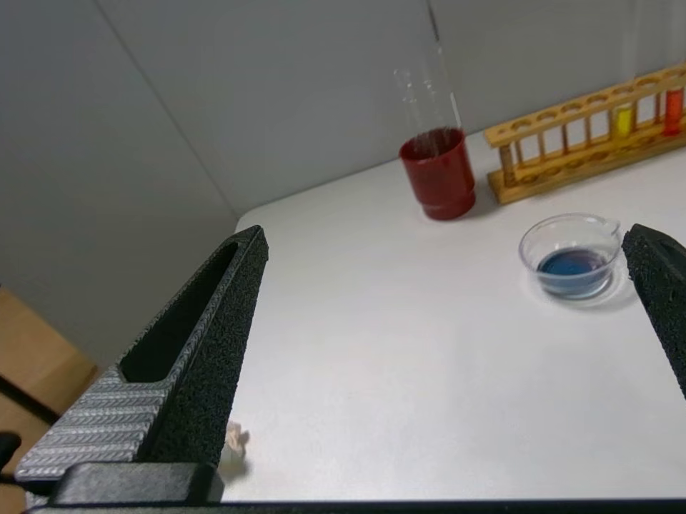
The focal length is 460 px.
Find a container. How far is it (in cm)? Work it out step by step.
Pixel: (567, 217)
Endpoints: (570, 213), (570, 299)
Size in the image = 299 - 213 = 86 px
Actual size: about 8.4 cm
Depth = focal length * actual size / size in the image = 460 * 8.4 / 86 = 44.9 cm
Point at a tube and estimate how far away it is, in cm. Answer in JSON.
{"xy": [673, 110], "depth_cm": 51.6}
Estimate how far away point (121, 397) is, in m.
0.073
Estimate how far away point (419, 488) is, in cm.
32.4
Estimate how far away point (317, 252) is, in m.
0.596
